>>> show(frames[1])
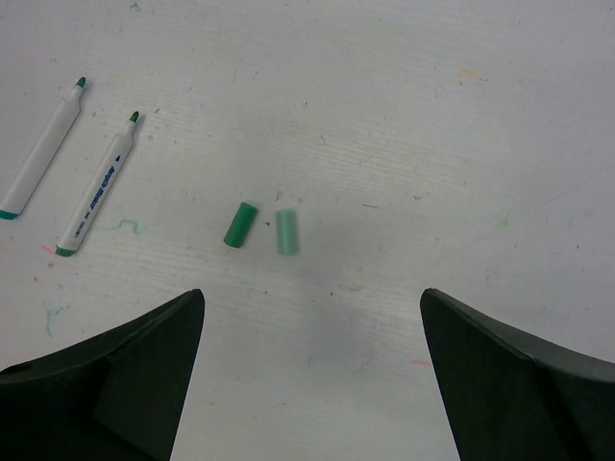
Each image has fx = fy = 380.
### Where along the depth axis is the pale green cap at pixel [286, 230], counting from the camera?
In camera coordinates, the pale green cap at pixel [286, 230] has a depth of 257 millimetres.

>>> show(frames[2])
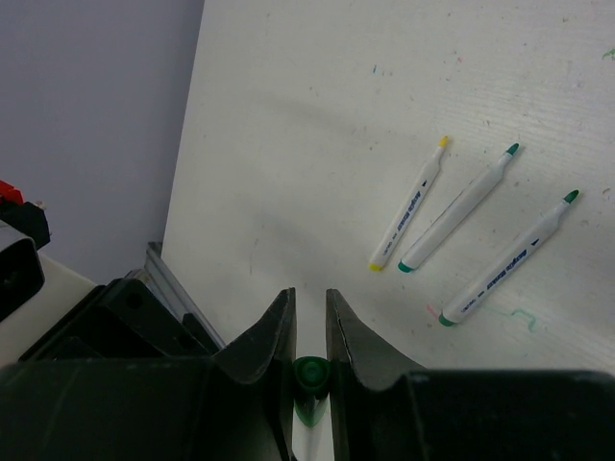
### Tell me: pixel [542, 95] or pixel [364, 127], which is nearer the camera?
Of the two, pixel [542, 95] and pixel [364, 127], the one nearest the camera is pixel [542, 95].

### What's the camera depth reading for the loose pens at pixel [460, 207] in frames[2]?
The loose pens at pixel [460, 207] in frames[2] appears at a camera distance of 243 millimetres.

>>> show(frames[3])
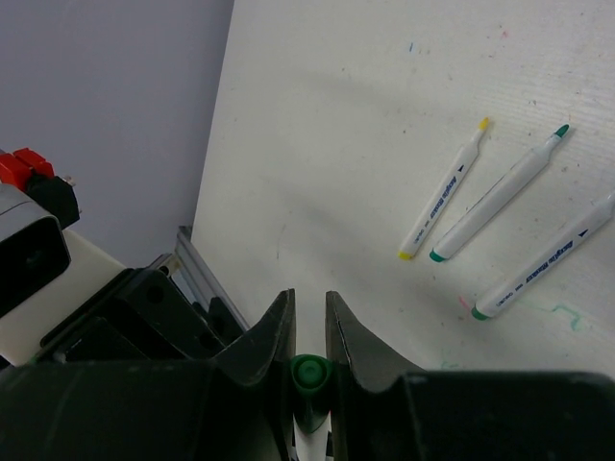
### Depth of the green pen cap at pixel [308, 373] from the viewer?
The estimated depth of the green pen cap at pixel [308, 373] from the camera is 100 millimetres.

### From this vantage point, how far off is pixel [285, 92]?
The range from the camera to pixel [285, 92] is 427 millimetres.

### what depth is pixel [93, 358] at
Looking through the camera, pixel [93, 358] is about 148 millimetres away.

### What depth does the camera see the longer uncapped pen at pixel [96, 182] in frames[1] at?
Measured from the camera, the longer uncapped pen at pixel [96, 182] in frames[1] is 251 millimetres away.

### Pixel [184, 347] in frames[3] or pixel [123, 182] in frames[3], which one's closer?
Between pixel [184, 347] in frames[3] and pixel [123, 182] in frames[3], the nearer to the camera turns out to be pixel [184, 347] in frames[3].

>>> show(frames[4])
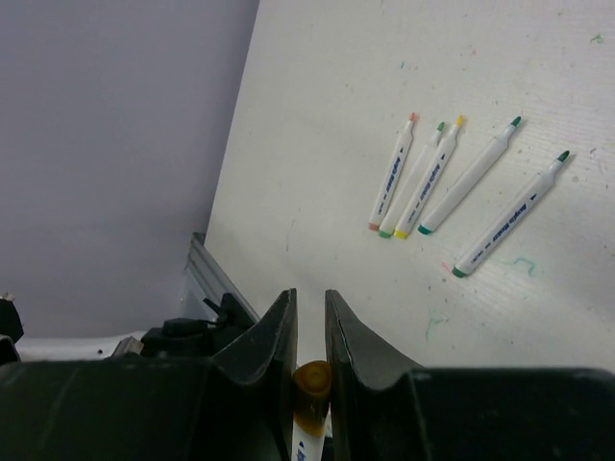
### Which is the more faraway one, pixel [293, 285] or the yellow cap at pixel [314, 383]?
Comparing how far pixel [293, 285] and the yellow cap at pixel [314, 383] are from the camera, the farther is pixel [293, 285].

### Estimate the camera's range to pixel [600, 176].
Judging by eye, pixel [600, 176] is 225 millimetres from the camera.

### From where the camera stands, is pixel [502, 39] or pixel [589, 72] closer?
Comparing how far pixel [502, 39] and pixel [589, 72] are from the camera, the nearer is pixel [589, 72].

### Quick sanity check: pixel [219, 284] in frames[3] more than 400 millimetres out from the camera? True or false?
True

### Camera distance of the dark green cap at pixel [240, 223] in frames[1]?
The distance from the camera to the dark green cap at pixel [240, 223] in frames[1] is 254 millimetres.

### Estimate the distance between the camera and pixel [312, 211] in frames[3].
In camera coordinates, pixel [312, 211] in frames[3] has a depth of 387 millimetres.

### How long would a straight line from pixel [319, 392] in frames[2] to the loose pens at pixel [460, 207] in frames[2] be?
In the real scene, pixel [319, 392] in frames[2] and the loose pens at pixel [460, 207] in frames[2] are separated by 175 millimetres, point to point.

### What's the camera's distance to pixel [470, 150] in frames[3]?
Looking through the camera, pixel [470, 150] in frames[3] is about 242 millimetres away.

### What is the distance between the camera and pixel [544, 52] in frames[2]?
The z-distance from the camera to pixel [544, 52] in frames[2] is 213 millimetres.

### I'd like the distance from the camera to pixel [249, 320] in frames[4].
From where the picture was taken, pixel [249, 320] in frames[4] is about 539 millimetres away.

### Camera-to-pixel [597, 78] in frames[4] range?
The distance from the camera to pixel [597, 78] in frames[4] is 231 millimetres.

